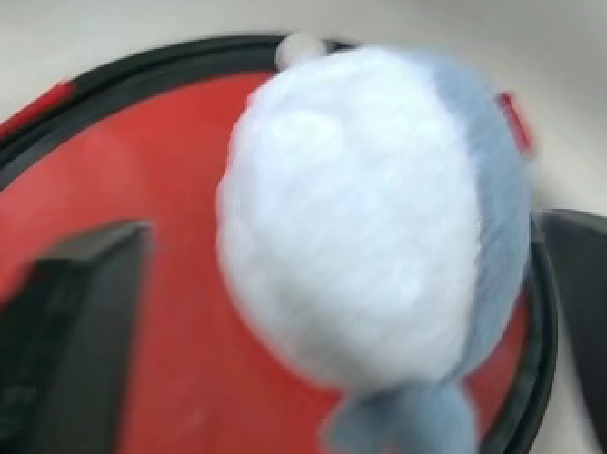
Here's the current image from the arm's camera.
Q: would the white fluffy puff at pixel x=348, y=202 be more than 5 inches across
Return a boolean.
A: false
